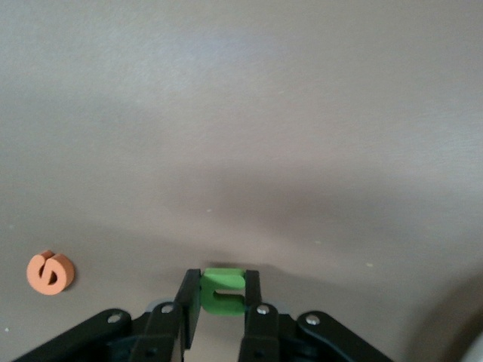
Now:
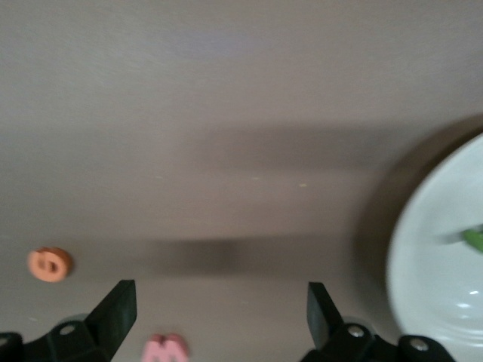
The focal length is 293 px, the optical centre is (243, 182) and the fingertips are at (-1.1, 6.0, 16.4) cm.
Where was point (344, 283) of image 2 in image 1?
out of view
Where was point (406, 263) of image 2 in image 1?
out of view
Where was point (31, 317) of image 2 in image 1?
[7, 328]
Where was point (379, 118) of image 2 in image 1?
out of view
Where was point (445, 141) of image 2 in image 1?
out of view
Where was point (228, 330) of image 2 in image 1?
out of view
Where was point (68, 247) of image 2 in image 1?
[73, 258]
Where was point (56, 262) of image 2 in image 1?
[58, 273]
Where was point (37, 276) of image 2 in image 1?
[33, 285]
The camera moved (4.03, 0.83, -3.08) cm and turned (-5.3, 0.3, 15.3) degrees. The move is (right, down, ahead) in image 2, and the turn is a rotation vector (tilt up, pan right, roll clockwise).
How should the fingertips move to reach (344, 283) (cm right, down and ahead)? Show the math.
Same point in image 1: out of view, so can't triangulate
Depth by eye ≈ 22.4 cm
Right of the camera ≈ 7.8 cm
Down from the camera ≈ 7.9 cm
Offset = (right, down, depth) − fingertips = (7.8, 7.9, 22.4) − (-1.1, 6.0, 16.4) = (8.9, 1.9, 6.0) cm
Would the fingertips close on that exact spot? no
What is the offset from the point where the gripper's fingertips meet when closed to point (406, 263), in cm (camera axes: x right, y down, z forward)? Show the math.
Same point in image 1: out of view, so can't triangulate
Depth by eye ≈ 20.5 cm
Right of the camera ≈ 11.5 cm
Down from the camera ≈ 5.8 cm
Offset = (right, down, depth) − fingertips = (11.5, 5.8, 20.5) − (-1.1, 6.0, 16.4) = (12.6, -0.2, 4.1) cm
Would the fingertips close on that exact spot? no
